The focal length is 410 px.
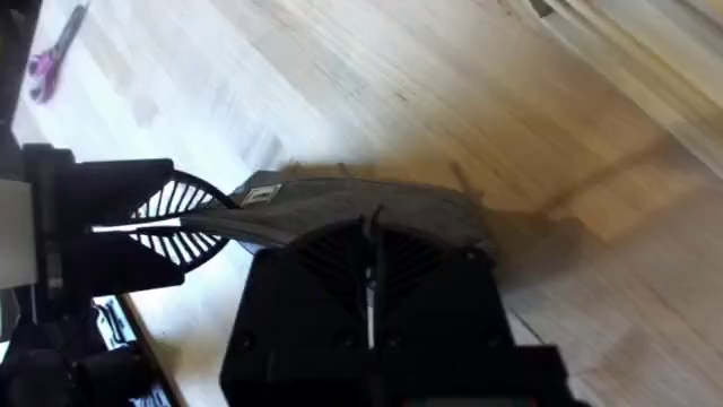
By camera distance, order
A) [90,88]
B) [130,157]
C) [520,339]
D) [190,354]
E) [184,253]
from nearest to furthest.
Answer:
[520,339], [184,253], [190,354], [130,157], [90,88]

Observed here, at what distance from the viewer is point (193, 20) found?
1.429ft

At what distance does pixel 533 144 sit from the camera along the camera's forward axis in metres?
0.252

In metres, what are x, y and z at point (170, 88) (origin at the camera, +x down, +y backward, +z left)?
(-0.122, -0.463, 0.220)

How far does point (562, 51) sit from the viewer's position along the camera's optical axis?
0.241 m

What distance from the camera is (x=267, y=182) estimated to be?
34.5 centimetres

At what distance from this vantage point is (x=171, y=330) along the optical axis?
18.99 inches

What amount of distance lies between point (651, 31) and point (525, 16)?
0.068 metres

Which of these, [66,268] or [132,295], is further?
[132,295]

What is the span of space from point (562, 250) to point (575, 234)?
12 mm

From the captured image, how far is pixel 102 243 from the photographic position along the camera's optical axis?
0.823 feet

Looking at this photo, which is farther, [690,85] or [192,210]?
[192,210]

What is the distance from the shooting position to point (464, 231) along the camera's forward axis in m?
0.239

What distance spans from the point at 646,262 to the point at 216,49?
404mm

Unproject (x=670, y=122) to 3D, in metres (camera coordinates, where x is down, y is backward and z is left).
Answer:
(-0.039, -0.213, -0.157)

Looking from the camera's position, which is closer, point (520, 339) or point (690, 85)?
point (690, 85)

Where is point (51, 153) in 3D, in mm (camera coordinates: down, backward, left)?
(-26, -241, 184)

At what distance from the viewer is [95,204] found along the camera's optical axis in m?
0.254

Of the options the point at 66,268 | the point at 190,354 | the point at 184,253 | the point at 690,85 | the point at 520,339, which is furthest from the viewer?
the point at 190,354

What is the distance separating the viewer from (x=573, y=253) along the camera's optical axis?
24.2 cm

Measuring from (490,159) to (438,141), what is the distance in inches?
1.52

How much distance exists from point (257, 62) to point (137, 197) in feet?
0.576

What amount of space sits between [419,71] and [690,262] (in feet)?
0.641
